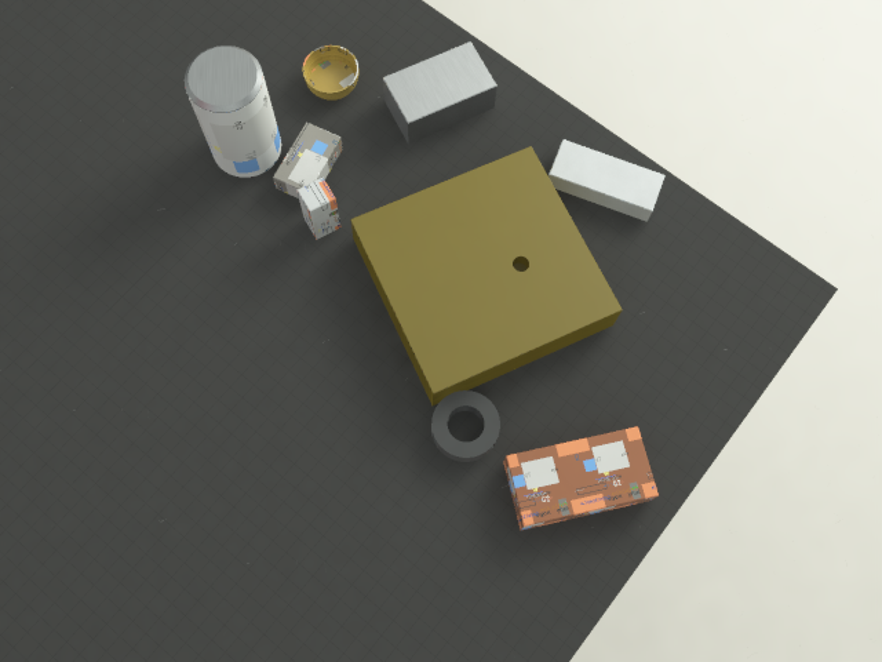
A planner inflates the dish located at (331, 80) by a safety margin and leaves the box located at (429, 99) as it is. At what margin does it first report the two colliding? about 2.8 cm
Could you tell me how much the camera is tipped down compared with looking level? about 71 degrees
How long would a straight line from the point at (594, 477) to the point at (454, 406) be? about 13.3 cm
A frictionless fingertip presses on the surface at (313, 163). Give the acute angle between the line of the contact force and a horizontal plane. about 89 degrees
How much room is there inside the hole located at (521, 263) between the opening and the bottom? about 1.5 cm
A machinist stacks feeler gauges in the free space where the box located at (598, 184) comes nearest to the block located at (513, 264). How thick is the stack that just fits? about 0.8 cm
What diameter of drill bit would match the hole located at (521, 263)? about 1.5 cm
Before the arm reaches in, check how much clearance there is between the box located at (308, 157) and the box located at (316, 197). about 1.1 cm
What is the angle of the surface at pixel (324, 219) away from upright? about 0 degrees
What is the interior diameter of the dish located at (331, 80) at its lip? about 5.1 cm
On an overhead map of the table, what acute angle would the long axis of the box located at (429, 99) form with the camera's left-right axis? about 27 degrees
